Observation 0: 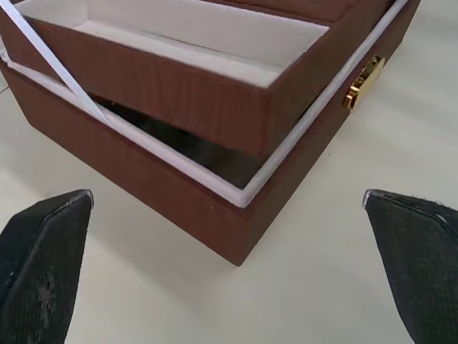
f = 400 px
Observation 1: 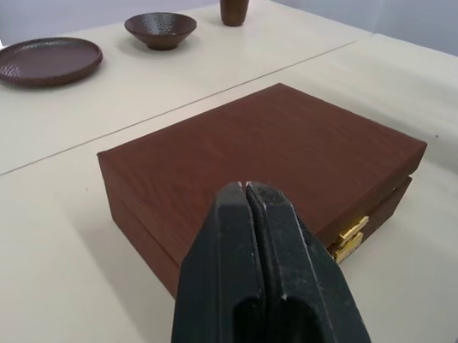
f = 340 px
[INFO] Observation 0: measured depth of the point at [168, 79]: 14.9 centimetres
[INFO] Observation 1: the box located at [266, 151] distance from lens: 27.1 centimetres
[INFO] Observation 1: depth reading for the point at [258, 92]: 34.8 centimetres
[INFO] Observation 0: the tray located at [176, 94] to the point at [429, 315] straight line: 11.0 centimetres
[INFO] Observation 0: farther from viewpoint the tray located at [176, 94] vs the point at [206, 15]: The point at [206, 15]
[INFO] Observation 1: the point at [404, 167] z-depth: 27.6 centimetres
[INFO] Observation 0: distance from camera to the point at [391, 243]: 9.2 centimetres
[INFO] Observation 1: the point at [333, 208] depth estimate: 22.7 centimetres
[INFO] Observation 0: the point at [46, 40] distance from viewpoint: 17.2 centimetres
